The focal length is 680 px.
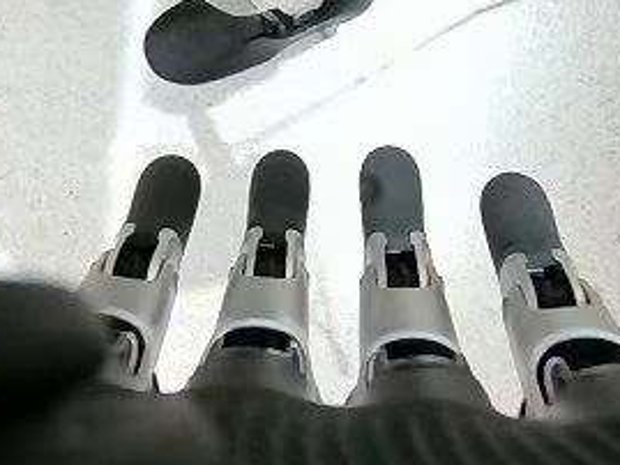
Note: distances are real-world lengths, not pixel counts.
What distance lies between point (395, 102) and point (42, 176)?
28.8 centimetres

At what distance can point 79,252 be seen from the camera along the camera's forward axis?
554 mm

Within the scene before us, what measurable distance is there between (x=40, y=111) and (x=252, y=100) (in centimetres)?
17.0

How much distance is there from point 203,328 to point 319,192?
0.14m

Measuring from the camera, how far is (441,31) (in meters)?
0.52

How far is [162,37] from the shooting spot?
50.4cm

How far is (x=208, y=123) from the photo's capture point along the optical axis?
535 mm

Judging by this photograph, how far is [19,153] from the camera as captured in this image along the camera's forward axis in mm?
541

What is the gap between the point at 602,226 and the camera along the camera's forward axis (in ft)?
1.81

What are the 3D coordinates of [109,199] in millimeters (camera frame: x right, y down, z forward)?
(-161, -28, 546)

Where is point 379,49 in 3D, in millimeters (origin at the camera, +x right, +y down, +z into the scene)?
(54, -143, 525)

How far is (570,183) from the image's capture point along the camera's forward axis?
1.793 ft

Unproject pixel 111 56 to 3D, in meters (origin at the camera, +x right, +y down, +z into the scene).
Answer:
(-0.156, -0.140, 0.527)

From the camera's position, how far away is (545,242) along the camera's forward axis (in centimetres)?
11.5

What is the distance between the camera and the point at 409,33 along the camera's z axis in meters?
0.52
